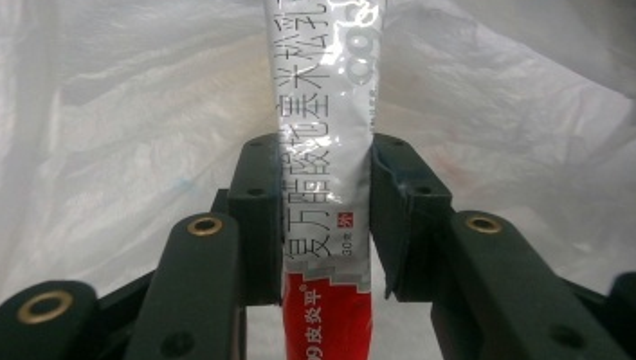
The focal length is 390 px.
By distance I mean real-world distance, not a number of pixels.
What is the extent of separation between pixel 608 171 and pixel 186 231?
257 mm

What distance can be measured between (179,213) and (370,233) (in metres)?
0.119

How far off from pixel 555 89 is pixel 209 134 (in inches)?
9.45

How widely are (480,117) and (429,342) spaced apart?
16.0 centimetres

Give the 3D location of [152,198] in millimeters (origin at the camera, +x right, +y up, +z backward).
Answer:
(-81, -9, -187)

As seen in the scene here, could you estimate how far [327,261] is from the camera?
0.094 metres

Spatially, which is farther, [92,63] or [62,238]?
[92,63]

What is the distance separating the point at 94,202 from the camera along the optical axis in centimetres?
18.1

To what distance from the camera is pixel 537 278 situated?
0.062 meters

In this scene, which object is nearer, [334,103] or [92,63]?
[334,103]

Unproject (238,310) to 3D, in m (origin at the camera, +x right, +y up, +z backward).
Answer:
(-0.012, -0.020, -0.060)

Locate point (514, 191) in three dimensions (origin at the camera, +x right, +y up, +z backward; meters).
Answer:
(0.111, -0.007, -0.225)

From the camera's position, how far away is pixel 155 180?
0.637 feet

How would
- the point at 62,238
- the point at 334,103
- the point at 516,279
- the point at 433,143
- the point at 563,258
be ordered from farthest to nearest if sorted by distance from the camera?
the point at 433,143 → the point at 563,258 → the point at 62,238 → the point at 334,103 → the point at 516,279

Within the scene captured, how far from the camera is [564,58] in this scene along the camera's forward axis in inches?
12.21

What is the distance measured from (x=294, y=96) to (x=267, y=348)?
0.107 metres

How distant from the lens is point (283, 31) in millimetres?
89

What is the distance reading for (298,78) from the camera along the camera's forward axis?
3.54 inches

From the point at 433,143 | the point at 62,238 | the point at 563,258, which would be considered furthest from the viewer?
the point at 433,143

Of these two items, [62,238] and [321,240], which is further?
[62,238]

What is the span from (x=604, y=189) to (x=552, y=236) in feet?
0.177

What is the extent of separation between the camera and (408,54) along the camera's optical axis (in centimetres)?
30.1

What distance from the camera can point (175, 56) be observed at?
258 mm
